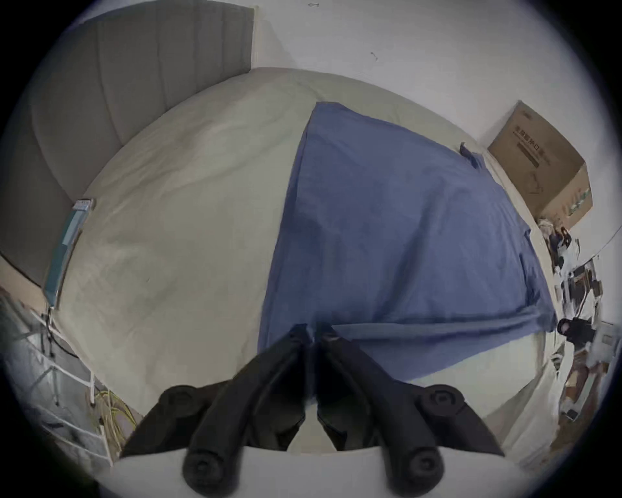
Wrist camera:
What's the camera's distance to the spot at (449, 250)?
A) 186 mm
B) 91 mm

A

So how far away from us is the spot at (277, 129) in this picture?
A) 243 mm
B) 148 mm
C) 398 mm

A

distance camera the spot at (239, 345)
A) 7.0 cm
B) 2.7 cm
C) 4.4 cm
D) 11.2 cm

D

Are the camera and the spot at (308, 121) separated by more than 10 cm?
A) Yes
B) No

A

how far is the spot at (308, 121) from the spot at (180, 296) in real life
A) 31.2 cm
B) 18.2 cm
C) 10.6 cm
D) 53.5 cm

A

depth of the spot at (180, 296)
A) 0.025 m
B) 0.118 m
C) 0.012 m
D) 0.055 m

B

